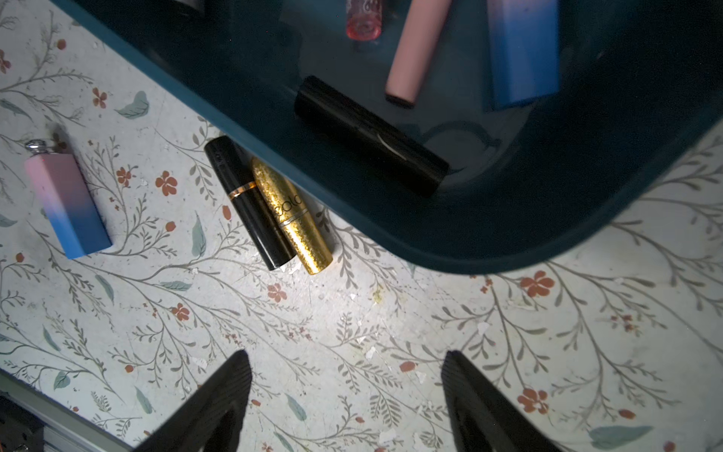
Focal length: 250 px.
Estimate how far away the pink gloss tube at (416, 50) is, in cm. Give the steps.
Actual size ≈ 1.6 cm
Edges: (398, 44), (432, 55)
Size in the image = √((432 - 398)² + (55 - 44)²) = 36 px
Distance = focal length × actual size / size in the image = 250 × 1.6 / 36 = 11.1 cm
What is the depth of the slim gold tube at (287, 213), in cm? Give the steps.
Actual size ≈ 1.8 cm
Edges: (276, 220), (305, 204)
Size in the image = √((305 - 276)² + (220 - 204)²) = 33 px
Distance = focal length × actual size / size in the image = 250 × 1.8 / 33 = 13.6 cm
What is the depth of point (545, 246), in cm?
7.9
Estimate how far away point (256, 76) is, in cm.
14.2
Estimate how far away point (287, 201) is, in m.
0.144
